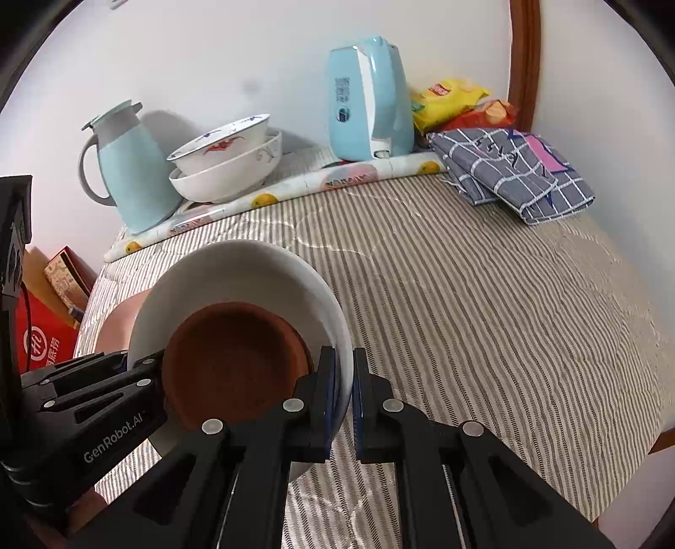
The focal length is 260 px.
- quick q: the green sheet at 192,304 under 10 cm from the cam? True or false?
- can't see any green sheet
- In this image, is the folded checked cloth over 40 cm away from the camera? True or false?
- false
